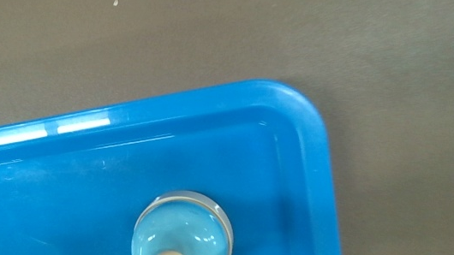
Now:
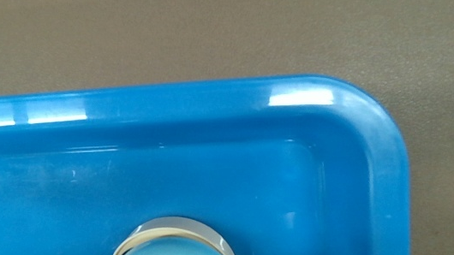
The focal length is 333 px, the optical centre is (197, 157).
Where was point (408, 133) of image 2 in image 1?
[339, 109]
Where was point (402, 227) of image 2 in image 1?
[326, 176]
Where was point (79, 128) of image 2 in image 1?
[104, 132]
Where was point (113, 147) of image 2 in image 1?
[130, 141]
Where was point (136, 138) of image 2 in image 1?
[144, 133]
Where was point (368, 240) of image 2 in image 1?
[305, 187]
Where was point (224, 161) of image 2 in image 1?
[208, 143]
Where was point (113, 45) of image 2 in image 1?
[120, 68]
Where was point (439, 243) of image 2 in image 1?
[371, 186]
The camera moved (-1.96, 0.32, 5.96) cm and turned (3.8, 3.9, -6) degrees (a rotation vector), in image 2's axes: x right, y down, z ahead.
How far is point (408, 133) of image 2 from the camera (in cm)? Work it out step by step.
Match in image 1: (339, 109)
Lens distortion: small
With the camera's turn undone = (339, 109) rotated by (-3.8, -3.9, 6) degrees = (315, 146)
Disparity in x = 315 − 408 = -93 px
Pixels from centre = 315 − 197 = 118 px
Depth = (focal length × move right − pixels from centre × move ahead) / disparity = (333 × (-1.96) − 118 × 5.96) / (-93) = (-652.68 − 703.28) / (-93) = -1355.96 / (-93) = 14.6 cm
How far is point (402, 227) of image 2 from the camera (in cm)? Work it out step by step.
Match in image 1: (326, 176)
Lens distortion: small
With the camera's turn undone = (326, 176) rotated by (-3.8, -3.9, 6) degrees = (298, 210)
Disparity in x = 298 − 402 = -104 px
Pixels from centre = 298 − 197 = 101 px
Depth = (focal length × move right − pixels from centre × move ahead) / disparity = (333 × (-1.96) − 101 × 5.96) / (-104) = (-652.68 − 601.96) / (-104) = -1254.64 / (-104) = 12.1 cm
